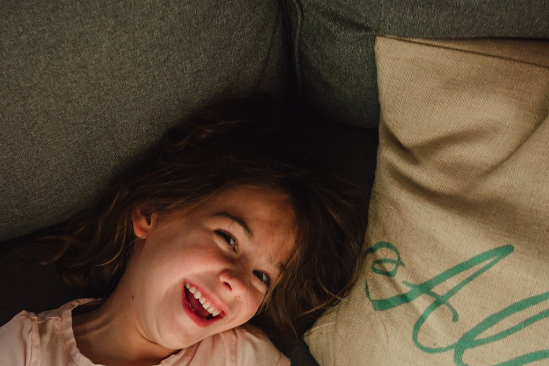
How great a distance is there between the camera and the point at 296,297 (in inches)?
40.3

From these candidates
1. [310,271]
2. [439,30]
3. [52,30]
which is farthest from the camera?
[310,271]

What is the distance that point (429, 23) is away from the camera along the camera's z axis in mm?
843

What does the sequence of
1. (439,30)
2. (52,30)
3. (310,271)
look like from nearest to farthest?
(52,30)
(439,30)
(310,271)

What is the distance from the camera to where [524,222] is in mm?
756

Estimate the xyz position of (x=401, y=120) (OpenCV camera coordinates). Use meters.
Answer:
(0.17, -0.08, 0.87)

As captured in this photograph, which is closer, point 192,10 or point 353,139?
point 192,10

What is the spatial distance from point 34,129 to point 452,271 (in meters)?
0.55

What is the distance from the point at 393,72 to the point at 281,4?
0.65 feet

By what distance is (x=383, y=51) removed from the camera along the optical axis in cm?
87

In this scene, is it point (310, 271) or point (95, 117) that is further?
point (310, 271)

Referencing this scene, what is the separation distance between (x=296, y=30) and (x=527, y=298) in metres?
0.49

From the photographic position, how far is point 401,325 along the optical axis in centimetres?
82

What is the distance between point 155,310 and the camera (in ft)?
2.94

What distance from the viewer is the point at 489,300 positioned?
76cm

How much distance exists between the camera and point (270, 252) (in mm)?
946

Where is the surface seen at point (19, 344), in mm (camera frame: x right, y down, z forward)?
(-354, 223, 863)

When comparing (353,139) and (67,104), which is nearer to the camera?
(67,104)

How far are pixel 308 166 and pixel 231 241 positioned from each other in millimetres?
173

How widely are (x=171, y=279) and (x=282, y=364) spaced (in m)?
0.22

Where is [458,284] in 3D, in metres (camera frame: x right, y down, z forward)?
(0.22, 0.12, 0.78)

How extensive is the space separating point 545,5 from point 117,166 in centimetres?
60

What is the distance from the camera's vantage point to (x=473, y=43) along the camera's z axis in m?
0.84
